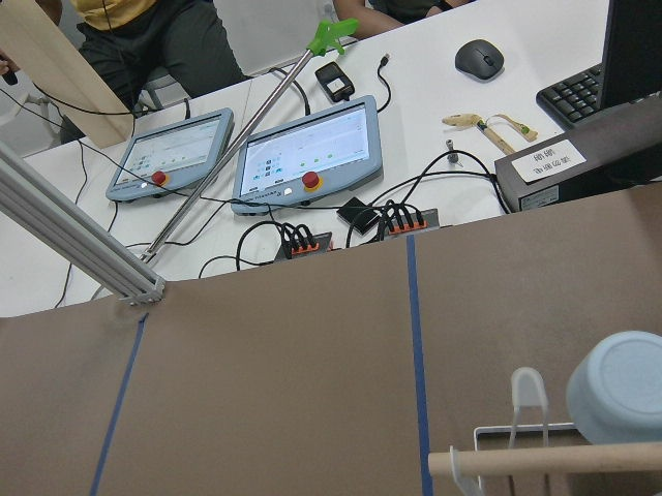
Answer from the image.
**Question:** So which is further, the spot at column 369, row 462 or the spot at column 499, row 453?
**Answer:** the spot at column 369, row 462

**Question:** Can you tell if the spot at column 144, row 395 is more than 93 cm away from the camera? (yes/no)
**Answer:** no

**Question:** Which is closer to the camera if you compare the spot at column 133, row 55 and the spot at column 215, row 290?
**Answer:** the spot at column 215, row 290

